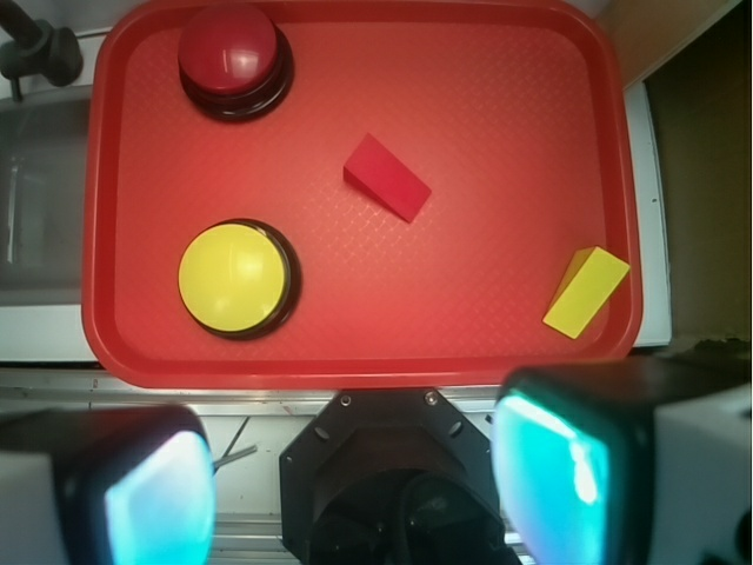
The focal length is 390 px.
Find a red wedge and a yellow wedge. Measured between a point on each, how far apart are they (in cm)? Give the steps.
Red wedge: pixel (388, 175), depth ≈ 27.1 cm
Yellow wedge: pixel (586, 292), depth ≈ 27.1 cm
Offset in the image plane ≈ 16.3 cm
Depth offset = 27.1 − 27.1 = 0.0 cm
Total distance = √(offset in the image plane² + depth offset²) = √(16.3² + 0.0²) = 16.3 cm
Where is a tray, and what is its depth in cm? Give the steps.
Location: (518, 72)
Edge pixels: (86, 194), (633, 194)
Span in pixels = 633 − 86 = 547 px
Real span ≈ 40.5 cm
Depth = focal length × real span / span in pixels = 390 × 40.5 / 547 = 28.9 cm
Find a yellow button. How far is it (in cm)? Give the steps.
Location: (234, 277)
Edge pixels: (179, 277), (286, 277)
Span in pixels = 286 − 179 = 107 px
Real span ≈ 7.0 cm
Depth = focal length × real span / span in pixels = 390 × 7.0 / 107 = 25.5 cm
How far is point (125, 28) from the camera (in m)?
0.278
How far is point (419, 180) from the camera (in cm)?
27.8
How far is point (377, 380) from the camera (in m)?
0.267
